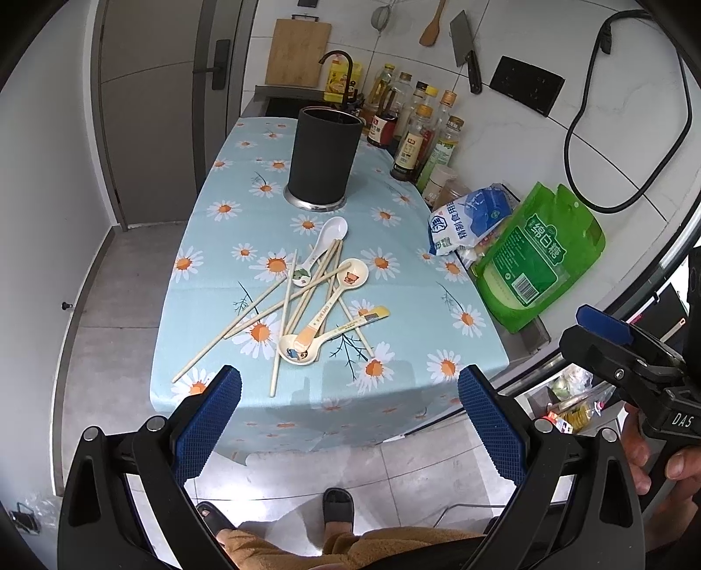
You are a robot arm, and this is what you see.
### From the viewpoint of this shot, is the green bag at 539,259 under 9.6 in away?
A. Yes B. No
B

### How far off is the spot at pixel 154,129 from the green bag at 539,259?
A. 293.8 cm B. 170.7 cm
B

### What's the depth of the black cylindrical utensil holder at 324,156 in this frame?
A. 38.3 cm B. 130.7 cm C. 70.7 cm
A

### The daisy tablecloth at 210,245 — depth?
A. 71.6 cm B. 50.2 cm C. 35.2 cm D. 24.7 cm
C

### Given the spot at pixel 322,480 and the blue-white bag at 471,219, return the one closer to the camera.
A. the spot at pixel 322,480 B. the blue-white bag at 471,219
B

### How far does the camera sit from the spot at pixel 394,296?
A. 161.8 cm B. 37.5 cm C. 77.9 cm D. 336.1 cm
B

